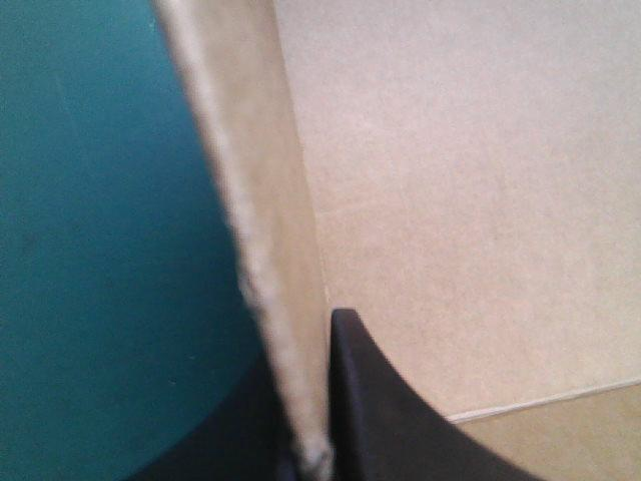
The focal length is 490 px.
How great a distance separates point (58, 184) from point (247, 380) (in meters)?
0.142

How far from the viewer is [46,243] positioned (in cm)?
19.4

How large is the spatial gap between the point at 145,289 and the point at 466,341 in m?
0.127

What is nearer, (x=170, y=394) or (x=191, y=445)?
(x=191, y=445)

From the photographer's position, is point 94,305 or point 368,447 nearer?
point 368,447

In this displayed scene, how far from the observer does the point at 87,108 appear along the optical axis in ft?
0.614

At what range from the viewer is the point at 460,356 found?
0.194 meters

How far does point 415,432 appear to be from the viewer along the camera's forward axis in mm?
69

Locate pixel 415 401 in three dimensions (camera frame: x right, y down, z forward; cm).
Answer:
(1.5, 2.9, 7.8)

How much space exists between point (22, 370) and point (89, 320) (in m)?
0.035

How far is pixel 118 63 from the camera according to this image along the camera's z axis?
185mm

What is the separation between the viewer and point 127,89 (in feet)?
0.610

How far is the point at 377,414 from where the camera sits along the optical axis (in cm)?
7.4

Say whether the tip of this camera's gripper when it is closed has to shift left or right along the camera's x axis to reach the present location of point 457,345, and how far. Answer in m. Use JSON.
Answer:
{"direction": "right", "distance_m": 0.053}

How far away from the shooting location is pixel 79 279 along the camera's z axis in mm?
196

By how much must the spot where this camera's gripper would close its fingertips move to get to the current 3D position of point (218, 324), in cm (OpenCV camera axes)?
(-4.1, 1.2, 7.9)

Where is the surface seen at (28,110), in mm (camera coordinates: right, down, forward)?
(-108, -39, 187)

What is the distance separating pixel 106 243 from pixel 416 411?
155 mm

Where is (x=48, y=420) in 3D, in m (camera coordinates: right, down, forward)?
(-0.109, 0.084, 0.204)

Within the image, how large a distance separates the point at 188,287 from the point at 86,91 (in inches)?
3.27

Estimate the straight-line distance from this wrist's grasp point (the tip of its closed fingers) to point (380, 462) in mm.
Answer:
59

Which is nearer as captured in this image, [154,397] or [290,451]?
[290,451]

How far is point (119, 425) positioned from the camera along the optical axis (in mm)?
205

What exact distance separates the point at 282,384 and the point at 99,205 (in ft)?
0.452

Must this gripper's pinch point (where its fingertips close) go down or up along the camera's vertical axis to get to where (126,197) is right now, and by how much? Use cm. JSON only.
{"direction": "up", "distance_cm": 3.8}
